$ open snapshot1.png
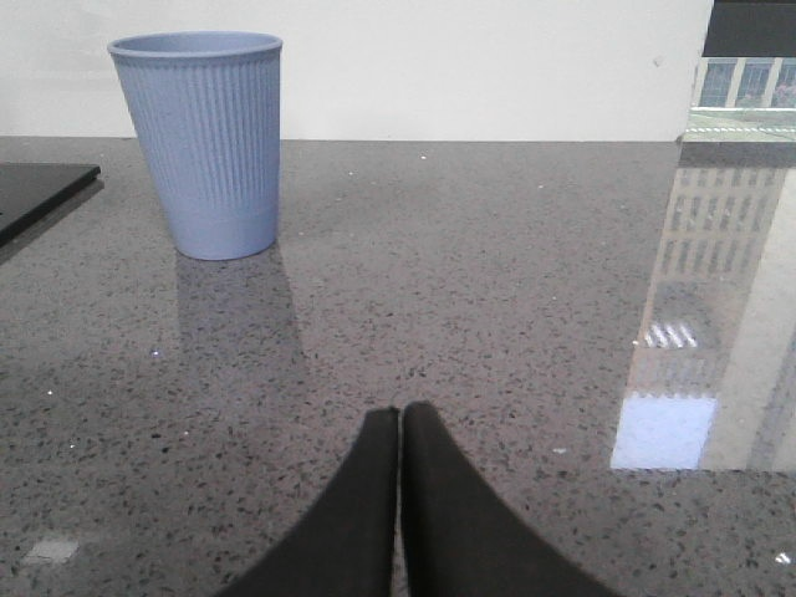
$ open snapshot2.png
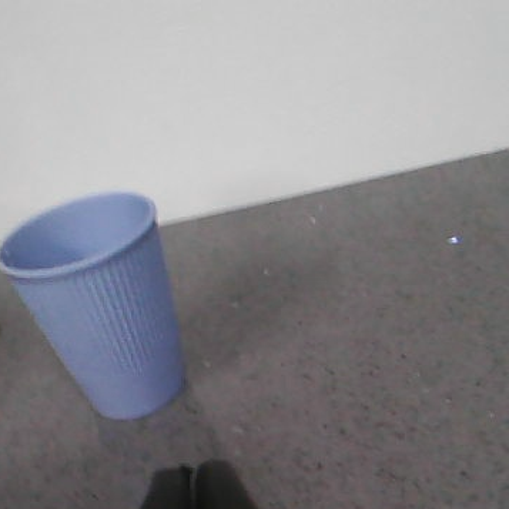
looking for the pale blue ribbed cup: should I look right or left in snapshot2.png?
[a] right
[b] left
[b]
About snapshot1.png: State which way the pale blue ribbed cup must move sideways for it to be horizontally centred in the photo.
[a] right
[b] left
[a]
